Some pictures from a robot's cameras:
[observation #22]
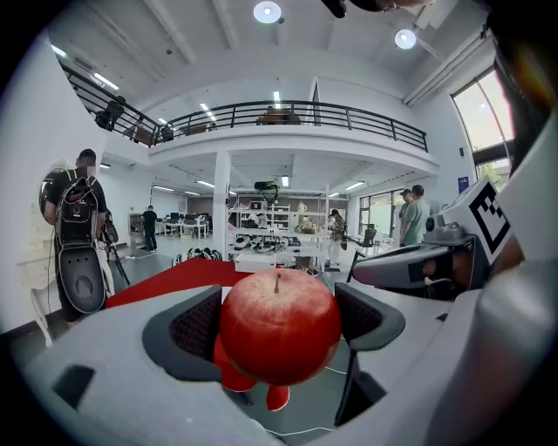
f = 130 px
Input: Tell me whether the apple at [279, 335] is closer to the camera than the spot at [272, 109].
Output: yes
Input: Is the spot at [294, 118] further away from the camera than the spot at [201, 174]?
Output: no
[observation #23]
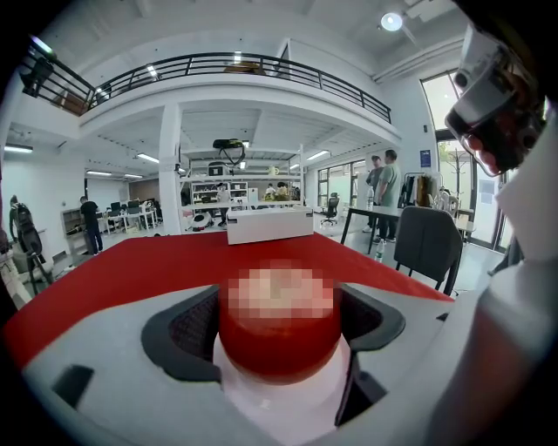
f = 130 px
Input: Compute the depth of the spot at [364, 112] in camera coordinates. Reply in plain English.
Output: Roughly 6.9 feet.
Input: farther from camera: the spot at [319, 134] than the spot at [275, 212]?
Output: yes
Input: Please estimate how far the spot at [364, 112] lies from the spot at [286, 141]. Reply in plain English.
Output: My estimate is 8.1 feet.
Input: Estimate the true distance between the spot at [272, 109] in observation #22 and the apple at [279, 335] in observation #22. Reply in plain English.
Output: Roughly 11.6 feet.
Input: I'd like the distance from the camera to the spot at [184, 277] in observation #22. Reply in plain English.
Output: Roughly 2.0 feet from the viewpoint.
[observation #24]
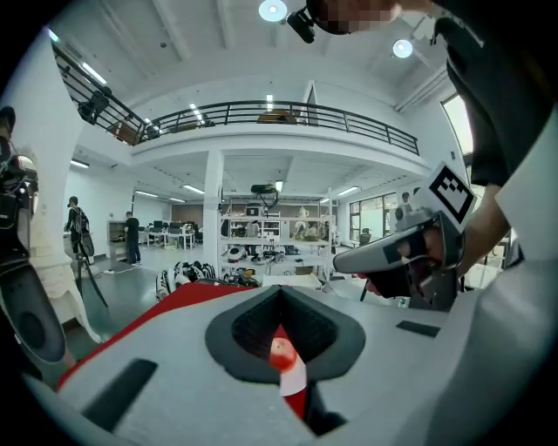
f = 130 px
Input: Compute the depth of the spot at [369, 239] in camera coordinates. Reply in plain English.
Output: Roughly 13.8 feet from the viewpoint.
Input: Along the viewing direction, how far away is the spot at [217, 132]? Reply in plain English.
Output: Depth: 6.6 feet.
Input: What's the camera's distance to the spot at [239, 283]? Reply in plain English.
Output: Depth: 6.5 feet.
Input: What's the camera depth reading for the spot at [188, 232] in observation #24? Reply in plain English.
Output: About 18.1 feet from the camera.
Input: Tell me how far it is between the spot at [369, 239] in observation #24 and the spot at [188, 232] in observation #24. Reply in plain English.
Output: roughly 25.0 feet
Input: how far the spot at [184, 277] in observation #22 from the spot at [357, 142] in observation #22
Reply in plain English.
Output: Around 10.8 feet, point to point.
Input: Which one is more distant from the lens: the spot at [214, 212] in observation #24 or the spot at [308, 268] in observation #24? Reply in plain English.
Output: The spot at [308, 268] in observation #24 is deeper.
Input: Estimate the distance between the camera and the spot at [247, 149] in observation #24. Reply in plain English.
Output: Its depth is about 7.0 feet.
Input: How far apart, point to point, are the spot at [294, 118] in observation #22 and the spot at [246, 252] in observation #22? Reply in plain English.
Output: 10.2 feet or so.
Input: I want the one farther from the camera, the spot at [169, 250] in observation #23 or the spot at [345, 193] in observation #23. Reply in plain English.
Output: The spot at [345, 193] in observation #23 is further away.
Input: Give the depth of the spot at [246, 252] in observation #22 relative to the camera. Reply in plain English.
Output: Maybe 8.3 feet.
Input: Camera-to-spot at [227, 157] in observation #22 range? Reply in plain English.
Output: Close to 8.1 feet.
